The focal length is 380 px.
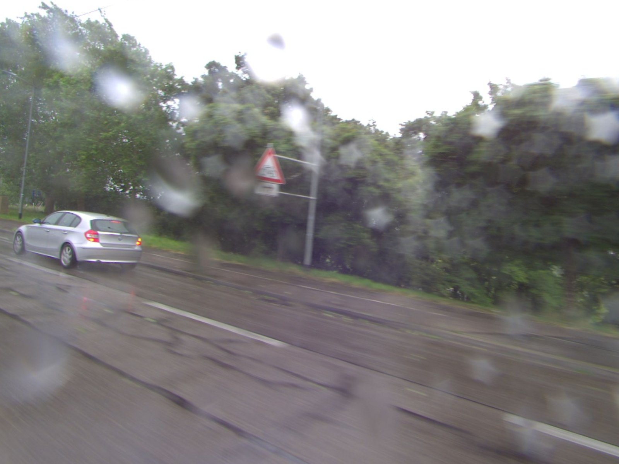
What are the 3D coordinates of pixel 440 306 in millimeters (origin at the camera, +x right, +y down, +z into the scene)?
(3485, 1895, 9909)

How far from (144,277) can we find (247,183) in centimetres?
588

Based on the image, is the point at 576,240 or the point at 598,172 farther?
the point at 576,240

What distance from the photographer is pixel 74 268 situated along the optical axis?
31.4ft

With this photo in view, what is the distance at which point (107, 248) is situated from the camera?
9513 mm

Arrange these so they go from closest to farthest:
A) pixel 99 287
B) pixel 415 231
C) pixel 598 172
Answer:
pixel 598 172 → pixel 99 287 → pixel 415 231

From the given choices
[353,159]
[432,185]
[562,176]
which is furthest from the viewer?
[353,159]

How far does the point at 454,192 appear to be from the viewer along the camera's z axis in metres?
10.9

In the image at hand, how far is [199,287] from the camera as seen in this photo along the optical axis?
32.1ft

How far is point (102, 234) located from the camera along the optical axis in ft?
31.4

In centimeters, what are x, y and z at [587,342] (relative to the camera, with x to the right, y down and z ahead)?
(556, 214, 723)

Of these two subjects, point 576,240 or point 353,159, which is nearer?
point 576,240

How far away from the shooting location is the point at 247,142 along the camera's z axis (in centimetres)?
1409

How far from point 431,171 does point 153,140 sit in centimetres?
2207

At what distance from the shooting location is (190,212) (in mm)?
25516

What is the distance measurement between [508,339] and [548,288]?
15760 millimetres

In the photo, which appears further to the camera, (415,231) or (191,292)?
(415,231)

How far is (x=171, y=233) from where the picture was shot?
26.8 meters

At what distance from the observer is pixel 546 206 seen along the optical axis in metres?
9.00

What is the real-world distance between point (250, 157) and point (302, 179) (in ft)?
7.51

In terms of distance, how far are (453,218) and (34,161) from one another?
29345 mm

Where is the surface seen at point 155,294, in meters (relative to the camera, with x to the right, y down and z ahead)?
(-3.16, 1.24, 8.05)

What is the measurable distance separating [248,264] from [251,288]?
4.57 m
